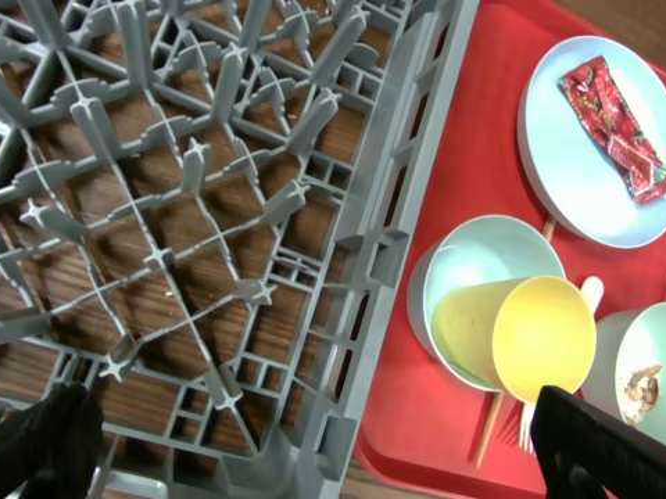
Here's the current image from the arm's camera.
Operator: closer one? the surface at x=115, y=399 / the surface at x=507, y=183
Answer in JSON.
Robot: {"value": "surface at x=115, y=399"}
Operator: Can you tell how far the surface at x=221, y=319 is from the camera? [millimeters] Answer in JSON.
Robot: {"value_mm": 289}
Operator: Give me the depth of the surface at x=196, y=420. [millimeters] Answer in JSON.
Robot: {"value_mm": 274}
Operator: Is distance camera to the surface at x=303, y=255 smaller than 100 millimetres? Answer in JSON.
Robot: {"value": false}
Operator: Let me know whether the surface at x=85, y=252 is farther from the camera than 600 millimetres. Answer in JSON.
Robot: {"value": false}
Operator: distance camera the surface at x=42, y=269
[millimeters] Answer in JSON.
Robot: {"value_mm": 261}
Operator: How far do you reckon the surface at x=196, y=420 is from the surface at x=507, y=183? [millimeters] Answer in JSON.
Robot: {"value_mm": 296}
